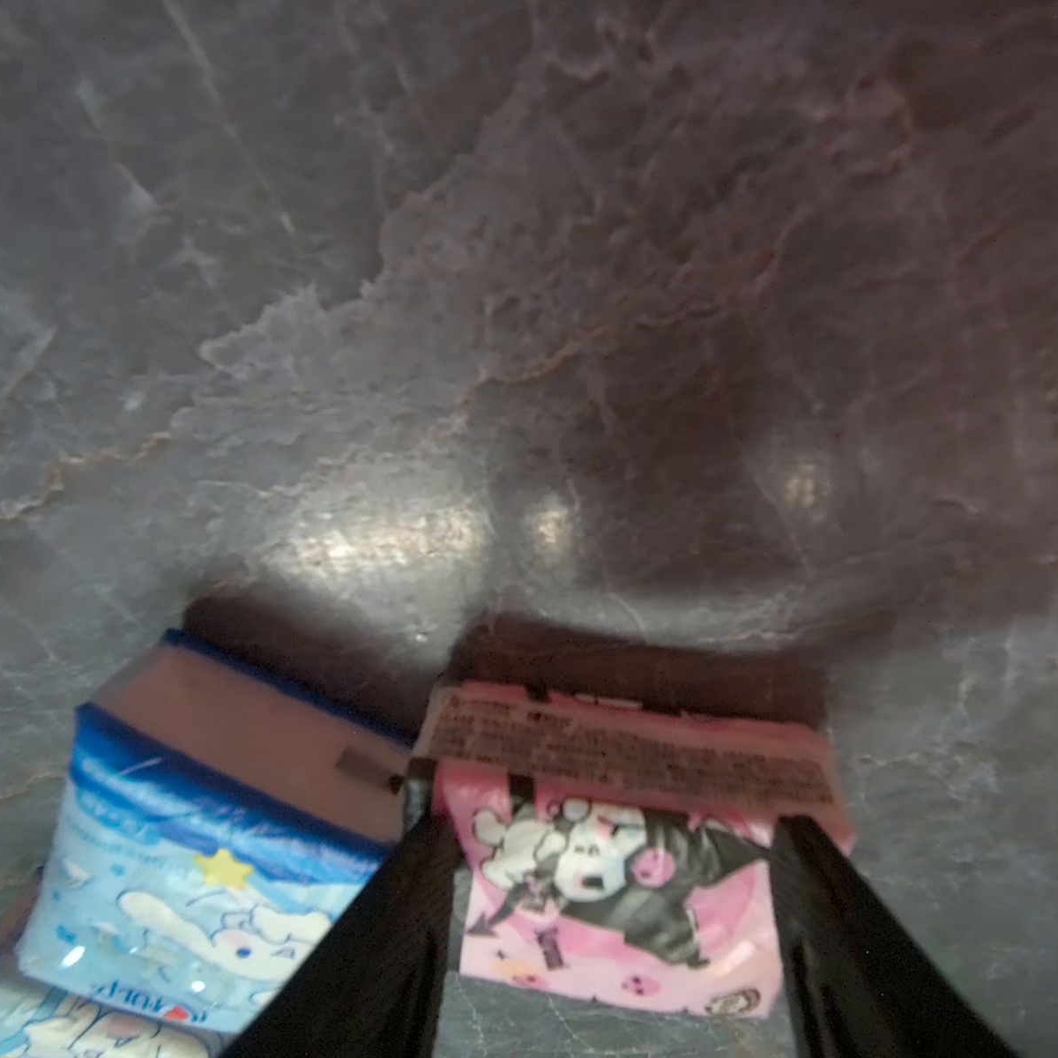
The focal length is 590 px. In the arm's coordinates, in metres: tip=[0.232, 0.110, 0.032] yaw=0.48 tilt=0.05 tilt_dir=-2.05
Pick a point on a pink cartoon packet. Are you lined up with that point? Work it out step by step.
Pink cartoon packet: pixel (612, 809)
Going straight down, the gripper lands at: (607, 856)
Error right in the picture ≈ 0.000 m
Error up in the picture ≈ 0.008 m
Picture right, in the arm's axes = (cos(yaw), sin(yaw)) = (cos(0.48), sin(0.48)) = (0.887, 0.462)
Picture up, in the arm's axes = (-sin(yaw), cos(yaw)) = (-0.462, 0.887)
Move = error right × picture right + error up × picture up = 0.000 × (0.887, 0.462) + 0.008 × (-0.462, 0.887) = (-0.004, 0.007) m
New position = tip + move = (0.232, 0.110) + (-0.004, 0.007) = (0.228, 0.117) m
Length of the move = √((-0.004)² + 0.007²) = 0.008 m
Lined up (within 0.02 m)? 0.008 < 0.02, so yes
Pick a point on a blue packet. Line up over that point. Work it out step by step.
Blue packet: pixel (230, 795)
Going straight down, the gripper lands at: (607, 856)
Error right in the picture ≈ -0.060 m
Error up in the picture ≈ 0.009 m
Picture right, in the arm's axes = (cos(yaw), sin(yaw)) = (cos(0.48), sin(0.48)) = (0.887, 0.462)
Picture up, in the arm's axes = (-sin(yaw), cos(yaw)) = (-0.462, 0.887)
Move = error right × picture right + error up × picture up = -0.060 × (0.887, 0.462) + 0.009 × (-0.462, 0.887) = (-0.057, -0.020) m
New position = tip + move = (0.232, 0.110) + (-0.057, -0.020) = (0.175, 0.090) m
Length of the move = √((-0.057)² + (-0.020)²) = 0.060 m
Lined up already (within 0.02 m)? 0.060 ≥ 0.02, so no
